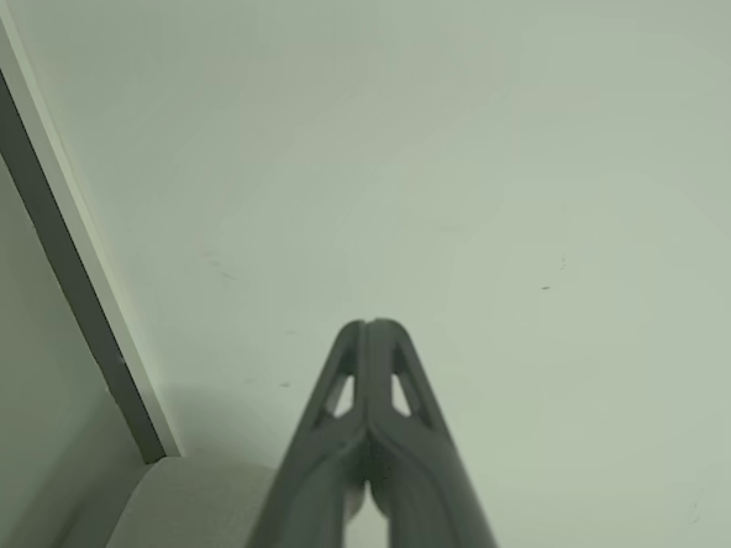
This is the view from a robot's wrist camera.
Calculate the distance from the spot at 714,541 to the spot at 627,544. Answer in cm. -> 12.2
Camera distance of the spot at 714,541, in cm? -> 83.9
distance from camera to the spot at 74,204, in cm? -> 66.7
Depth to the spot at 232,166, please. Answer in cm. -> 63.6
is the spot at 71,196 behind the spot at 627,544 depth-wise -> No.
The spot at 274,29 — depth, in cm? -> 57.1
